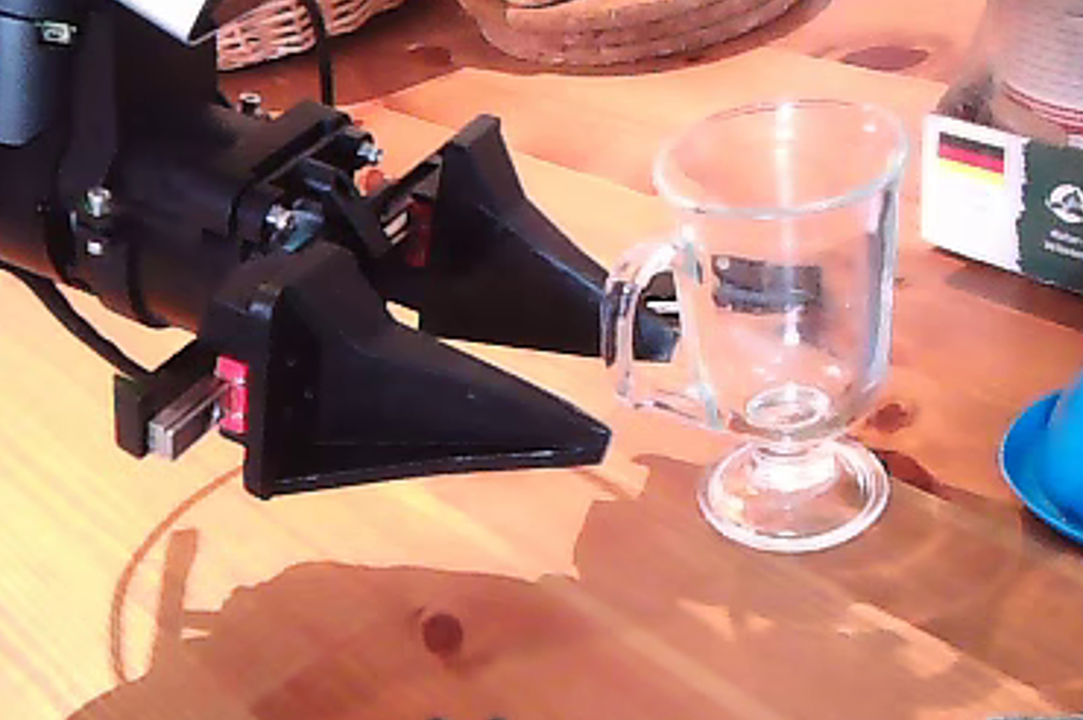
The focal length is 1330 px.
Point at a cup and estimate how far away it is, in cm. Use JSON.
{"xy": [780, 256], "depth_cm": 33.0}
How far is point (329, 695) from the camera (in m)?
0.392
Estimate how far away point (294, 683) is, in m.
0.398
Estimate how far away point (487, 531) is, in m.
0.435
